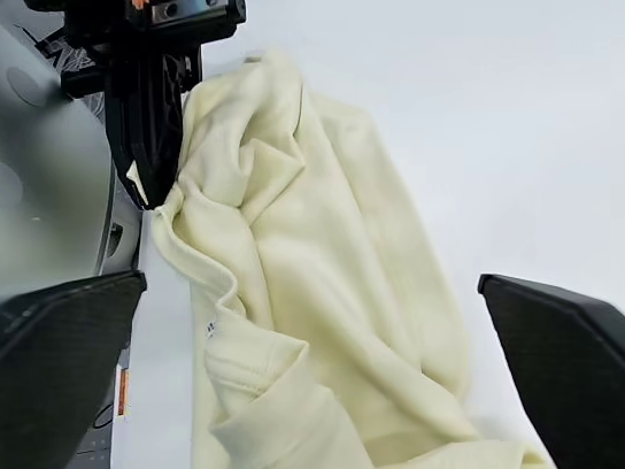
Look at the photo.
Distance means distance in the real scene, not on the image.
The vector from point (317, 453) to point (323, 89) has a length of 215 mm.
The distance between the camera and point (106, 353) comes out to 80 mm.
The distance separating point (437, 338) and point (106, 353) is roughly 121 mm.
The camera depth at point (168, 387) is 180 mm.
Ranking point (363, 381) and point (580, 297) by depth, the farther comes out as point (363, 381).
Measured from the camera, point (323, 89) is 242 mm away.
